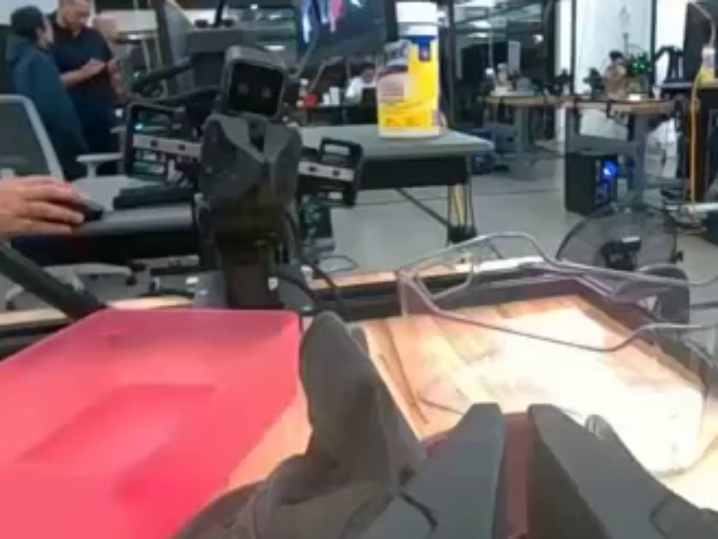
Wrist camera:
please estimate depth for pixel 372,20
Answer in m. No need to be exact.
1.09 meters

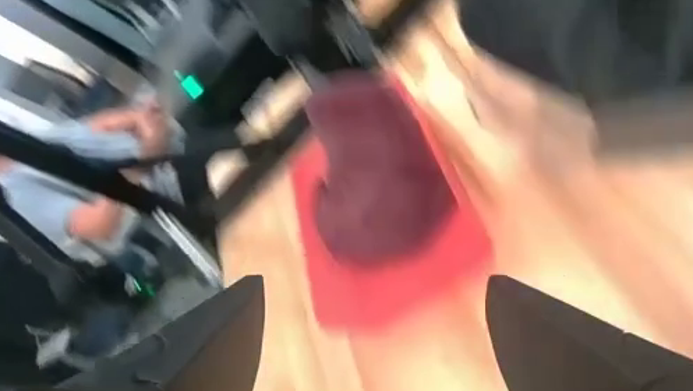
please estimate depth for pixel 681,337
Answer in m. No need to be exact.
0.31 meters

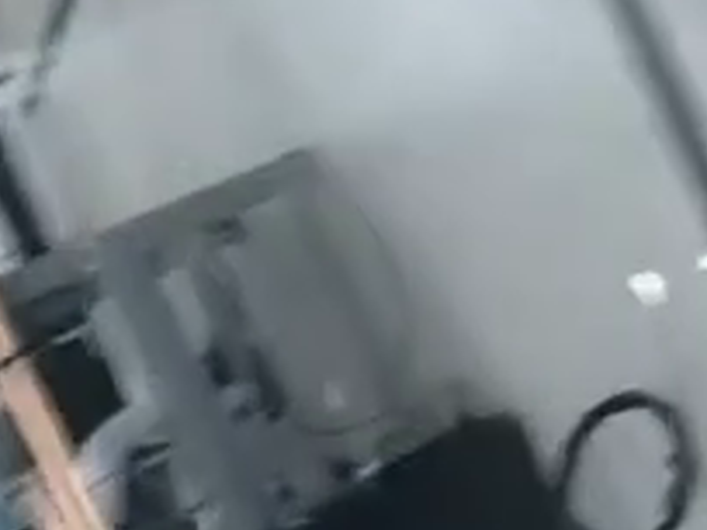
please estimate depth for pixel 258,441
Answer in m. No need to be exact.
2.49 meters

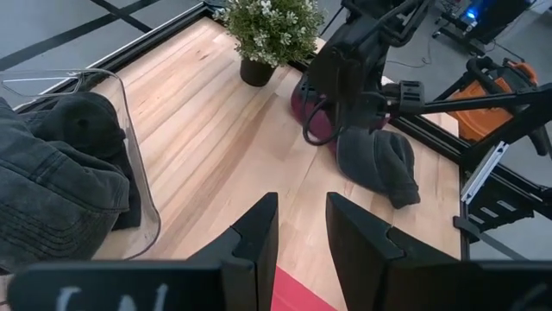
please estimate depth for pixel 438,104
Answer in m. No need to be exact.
0.61 meters

